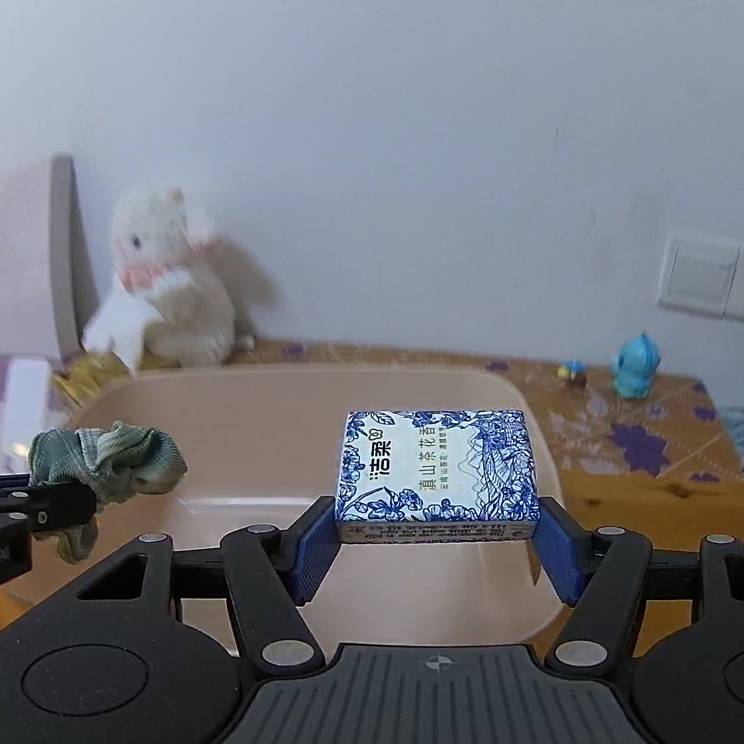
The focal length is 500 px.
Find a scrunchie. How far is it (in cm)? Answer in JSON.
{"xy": [108, 462], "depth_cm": 17.4}
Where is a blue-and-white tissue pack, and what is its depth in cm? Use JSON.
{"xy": [437, 470], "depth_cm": 13.8}
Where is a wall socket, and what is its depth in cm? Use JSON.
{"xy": [727, 277], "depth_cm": 48.1}
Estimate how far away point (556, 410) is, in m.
0.489
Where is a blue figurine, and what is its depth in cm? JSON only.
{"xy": [633, 369], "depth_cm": 49.5}
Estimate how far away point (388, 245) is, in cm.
52.9
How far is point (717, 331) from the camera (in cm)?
52.2
